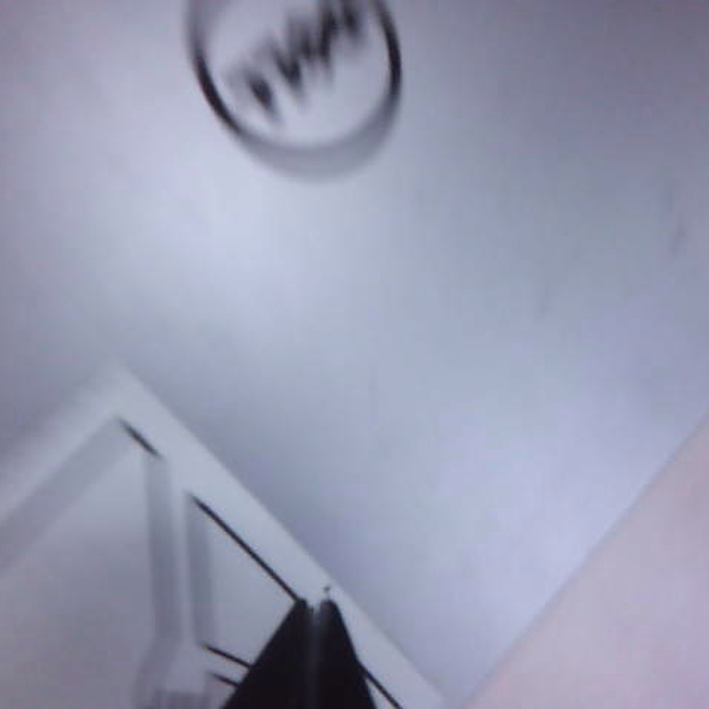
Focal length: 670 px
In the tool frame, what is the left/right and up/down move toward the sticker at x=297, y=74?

left: 1 centimeter, then up: 7 centimeters

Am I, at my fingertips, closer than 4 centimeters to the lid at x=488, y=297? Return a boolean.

false

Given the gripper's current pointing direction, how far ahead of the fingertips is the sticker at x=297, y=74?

approx. 6 centimeters

